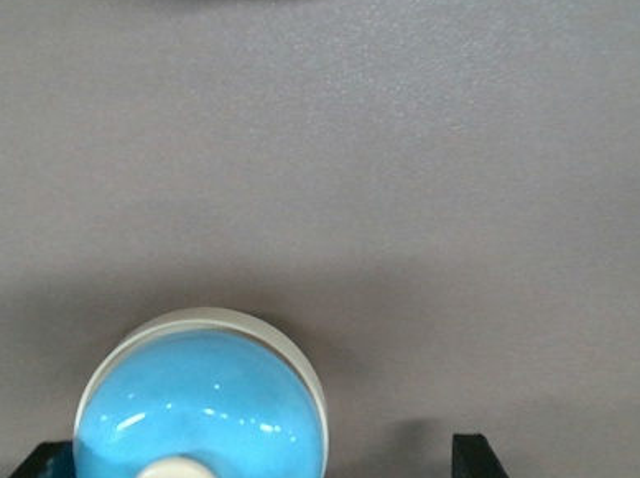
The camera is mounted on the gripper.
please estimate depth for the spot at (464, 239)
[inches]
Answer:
About 6.6 inches.
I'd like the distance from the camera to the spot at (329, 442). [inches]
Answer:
It's 6.7 inches away.
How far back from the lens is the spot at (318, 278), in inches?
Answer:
About 6.6 inches.
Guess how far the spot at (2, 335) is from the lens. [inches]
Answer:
That's 6.5 inches.
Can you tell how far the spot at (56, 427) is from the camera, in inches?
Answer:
6.6 inches, roughly.
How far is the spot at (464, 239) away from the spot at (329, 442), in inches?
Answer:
It comes to 2.6 inches.
